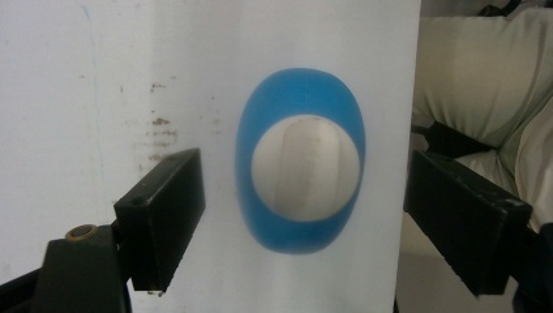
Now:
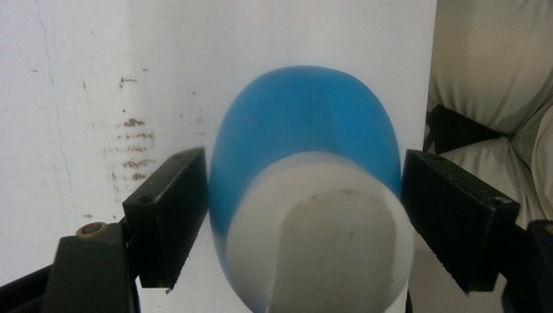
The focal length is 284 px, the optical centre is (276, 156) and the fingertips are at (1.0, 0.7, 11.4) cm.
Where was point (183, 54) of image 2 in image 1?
[205, 64]
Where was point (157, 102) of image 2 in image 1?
[181, 105]
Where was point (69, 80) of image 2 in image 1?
[109, 85]
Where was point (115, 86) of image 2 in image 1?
[147, 91]
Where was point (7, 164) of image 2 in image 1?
[51, 155]
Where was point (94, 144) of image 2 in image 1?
[126, 139]
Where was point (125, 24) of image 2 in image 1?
[159, 39]
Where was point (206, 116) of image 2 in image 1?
[222, 118]
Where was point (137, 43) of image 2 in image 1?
[167, 55]
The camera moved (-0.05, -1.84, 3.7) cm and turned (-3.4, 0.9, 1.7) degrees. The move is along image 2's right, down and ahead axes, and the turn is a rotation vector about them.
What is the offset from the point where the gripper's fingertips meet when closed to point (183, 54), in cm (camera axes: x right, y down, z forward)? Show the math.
Match in image 1: (205, 64)
Lens distortion: small
Without the rotation = (205, 64) rotated by (3.4, -0.9, -1.7) degrees = (196, 47)
Parallax in x = 196 − 183 = 13 px
Pixels from centre = 196 − 276 = -80 px
Depth = (focal length × move right − pixels from centre × move ahead) / parallax = (284 × (-0.05) − (-80) × 3.7) / 13 = (-14.2 − (-296)) / 13 = 281.8 / 13 = 21.7 cm
Right of the camera = (x − centre x) × depth / focal length = (183 − 276) × 21.7 / 284 = -7.1 cm
Down from the camera = (y − centre y) × depth / focal length = (54 − 156) × 21.7 / 284 = -7.8 cm
Offset = (right, down, depth) − fingertips = (-7.1, -7.8, 21.7) − (1.0, 0.7, 11.4) = (-8.1, -8.5, 10.3) cm
Between the fingers? no
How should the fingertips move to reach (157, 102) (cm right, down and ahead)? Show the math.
Match in image 1: (181, 105)
Lens distortion: small
Without the rotation = (181, 105) rotated by (3.4, -0.9, -1.7) degrees = (173, 90)
Parallax in x = 173 − 157 = 16 px
Pixels from centre = 173 − 276 = -103 px
Depth = (focal length × move right − pixels from centre × move ahead) / parallax = (284 × (-0.05) − (-103) × 3.7) / 16 = (-14.2 − (-381.1)) / 16 = 366.9 / 16 = 22.9 cm
Right of the camera = (x − centre x) × depth / focal length = (157 − 276) × 22.9 / 284 = -9.6 cm
Down from the camera = (y − centre y) × depth / focal length = (102 − 156) × 22.9 / 284 = -4.4 cm
Offset = (right, down, depth) − fingertips = (-9.6, -4.4, 22.9) − (1.0, 0.7, 11.4) = (-10.6, -5.1, 11.5) cm
Between the fingers? no
